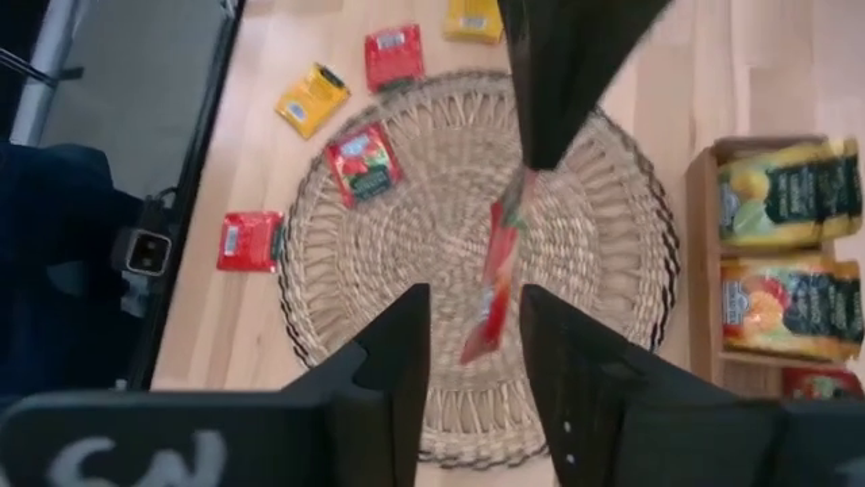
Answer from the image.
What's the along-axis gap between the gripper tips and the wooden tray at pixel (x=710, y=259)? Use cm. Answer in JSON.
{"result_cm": 20.4}

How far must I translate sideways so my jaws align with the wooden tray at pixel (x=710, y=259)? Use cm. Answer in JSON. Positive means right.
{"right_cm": 19.8}

